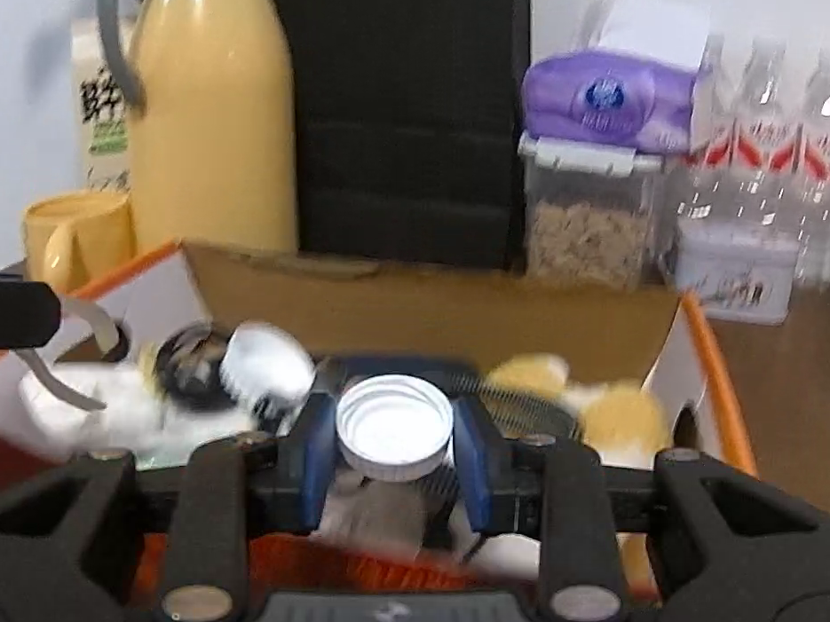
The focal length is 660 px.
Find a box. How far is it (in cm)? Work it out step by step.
Pixel: (592, 200)
Edges: (526, 205), (656, 222)
Size in the image = sqrt((656 - 526)^2 + (222 - 205)^2) = 131 px
True size: about 10.6 cm
Distance from the camera = focal length * true size / size in the image = 660 * 10.6 / 131 = 53.4 cm
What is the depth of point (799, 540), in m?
0.059
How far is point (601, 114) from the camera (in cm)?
47.1
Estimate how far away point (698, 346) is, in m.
0.295
